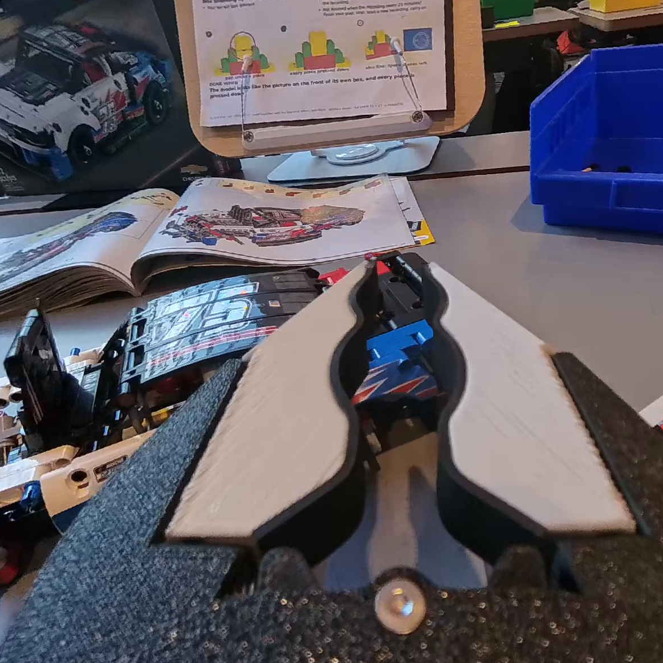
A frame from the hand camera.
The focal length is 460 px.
| camera-to-open instruction booklet located at 155,235 distance | 44 cm |
| the part-built car located at 190,335 distance to camera | 22 cm |
| distance from camera to point 271,522 | 7 cm |
| further back: point 502,71 or point 56,302 | point 502,71 |
| depth reading for point 626,265 | 30 cm |
| distance from camera to point 310,366 | 9 cm |
| Distance (the open instruction booklet located at 155,235, point 443,481) | 42 cm |
